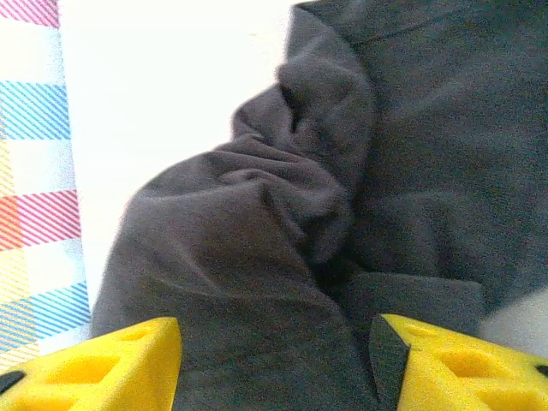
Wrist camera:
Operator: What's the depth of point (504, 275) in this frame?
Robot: ~4.7 inches.
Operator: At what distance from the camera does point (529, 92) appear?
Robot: ~4.3 inches.
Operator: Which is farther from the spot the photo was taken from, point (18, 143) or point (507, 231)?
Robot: Point (18, 143).
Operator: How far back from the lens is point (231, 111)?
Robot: ~8.7 inches.
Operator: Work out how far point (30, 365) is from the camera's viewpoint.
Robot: ~2.6 inches.
